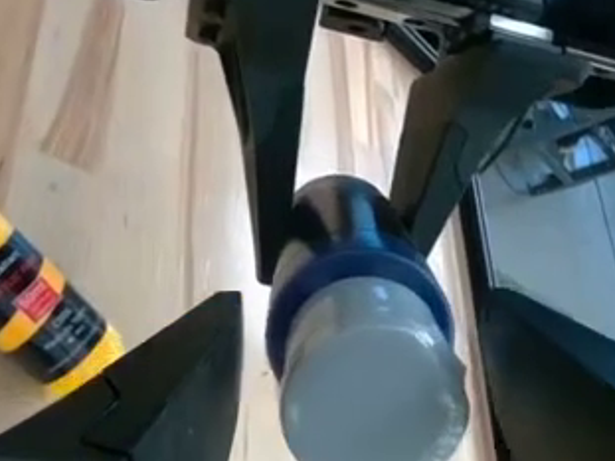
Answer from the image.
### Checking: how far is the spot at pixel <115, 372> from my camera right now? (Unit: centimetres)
7.7 centimetres

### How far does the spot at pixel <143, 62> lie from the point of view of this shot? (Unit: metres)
0.358 metres

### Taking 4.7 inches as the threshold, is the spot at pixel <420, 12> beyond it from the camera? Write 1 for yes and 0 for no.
1

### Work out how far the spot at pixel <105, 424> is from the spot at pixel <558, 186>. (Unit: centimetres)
419.0 centimetres

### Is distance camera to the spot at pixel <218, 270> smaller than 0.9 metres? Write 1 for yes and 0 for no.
1

